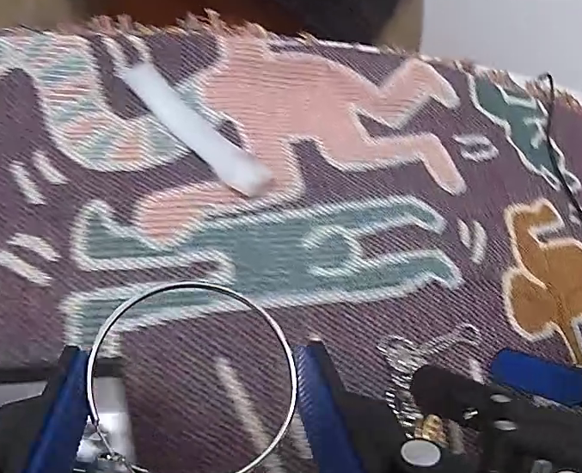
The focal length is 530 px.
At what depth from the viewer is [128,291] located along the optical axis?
0.242 m

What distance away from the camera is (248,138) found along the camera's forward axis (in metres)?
0.329

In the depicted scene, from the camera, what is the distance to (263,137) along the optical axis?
13.14 inches

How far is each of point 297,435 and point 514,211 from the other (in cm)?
24.3

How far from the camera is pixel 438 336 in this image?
28.3 centimetres

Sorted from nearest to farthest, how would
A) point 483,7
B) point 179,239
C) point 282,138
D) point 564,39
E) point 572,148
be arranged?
point 179,239 < point 282,138 < point 572,148 < point 564,39 < point 483,7

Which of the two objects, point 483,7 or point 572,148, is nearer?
point 572,148

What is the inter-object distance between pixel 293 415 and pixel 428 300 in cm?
10.9

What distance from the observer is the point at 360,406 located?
96 millimetres

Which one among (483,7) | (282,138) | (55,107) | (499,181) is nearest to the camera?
(55,107)

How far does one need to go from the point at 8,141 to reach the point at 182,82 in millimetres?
120

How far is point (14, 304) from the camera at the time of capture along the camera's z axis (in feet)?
0.715

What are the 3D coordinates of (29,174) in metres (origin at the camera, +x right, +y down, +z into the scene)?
(-0.143, -0.034, 0.263)

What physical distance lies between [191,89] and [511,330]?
0.255 meters

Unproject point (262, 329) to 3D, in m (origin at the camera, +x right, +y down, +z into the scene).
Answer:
(-0.013, 0.045, 0.253)

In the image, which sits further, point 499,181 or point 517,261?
point 499,181

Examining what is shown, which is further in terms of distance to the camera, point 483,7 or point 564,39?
point 483,7

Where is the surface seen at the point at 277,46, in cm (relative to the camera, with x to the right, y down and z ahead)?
(-0.7, -13.5, 36.1)

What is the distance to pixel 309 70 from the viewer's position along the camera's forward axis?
0.373 m

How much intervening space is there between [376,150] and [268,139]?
79mm

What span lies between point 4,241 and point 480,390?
22.9 cm

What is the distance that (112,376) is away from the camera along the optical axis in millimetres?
163

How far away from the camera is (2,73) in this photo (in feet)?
0.932
